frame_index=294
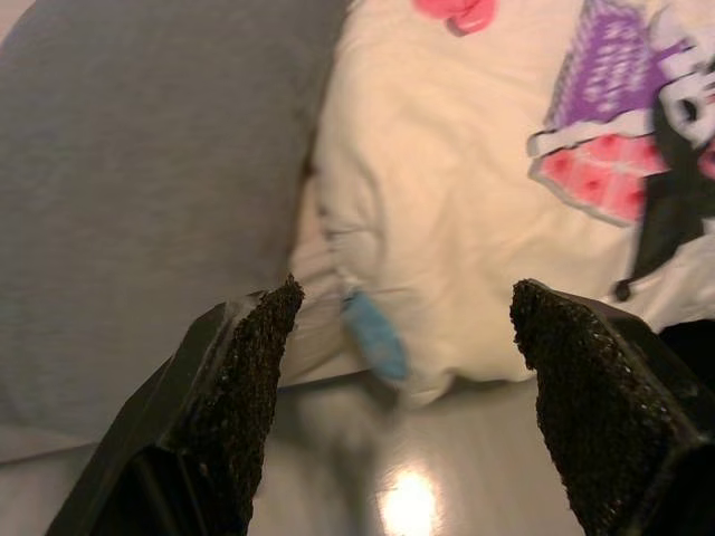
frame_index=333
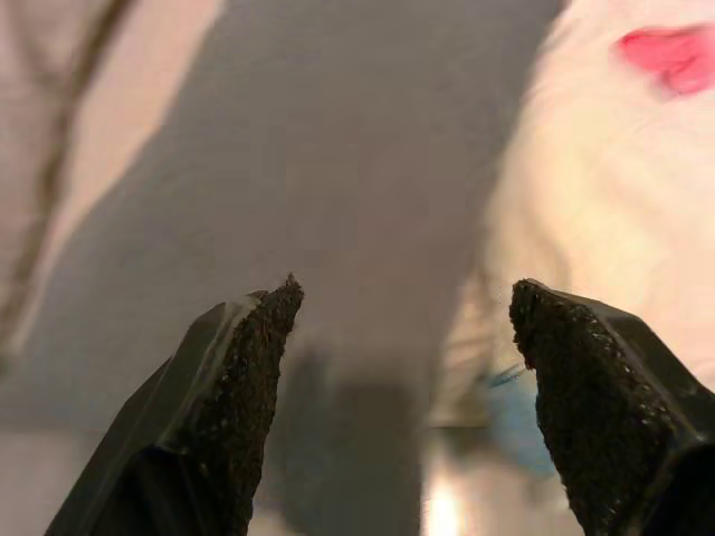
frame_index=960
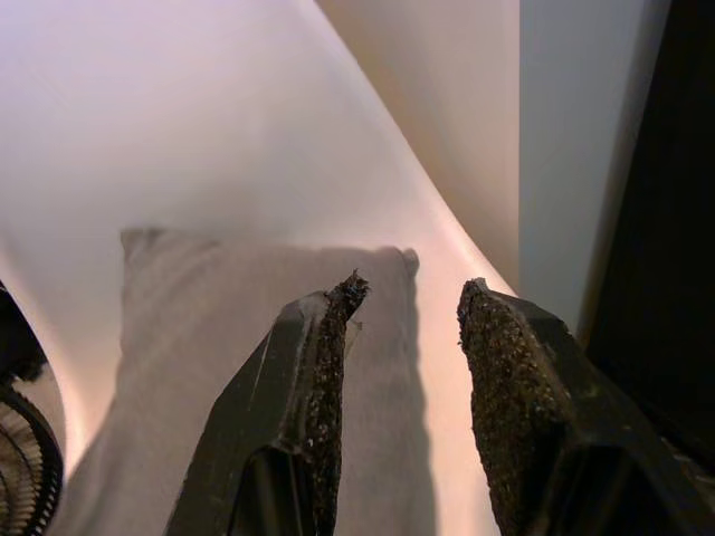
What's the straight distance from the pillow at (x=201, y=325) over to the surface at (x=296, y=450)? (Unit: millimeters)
304 millimeters.

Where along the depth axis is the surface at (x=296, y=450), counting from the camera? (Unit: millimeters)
61 millimeters.

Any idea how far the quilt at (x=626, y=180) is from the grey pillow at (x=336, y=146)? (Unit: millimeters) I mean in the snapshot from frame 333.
186 millimeters.

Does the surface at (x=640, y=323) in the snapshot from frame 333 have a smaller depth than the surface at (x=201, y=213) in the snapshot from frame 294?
Yes.

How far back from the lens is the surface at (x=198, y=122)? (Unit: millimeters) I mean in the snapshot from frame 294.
251 millimeters.

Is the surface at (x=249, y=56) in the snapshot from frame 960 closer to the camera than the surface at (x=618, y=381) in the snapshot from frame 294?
No.

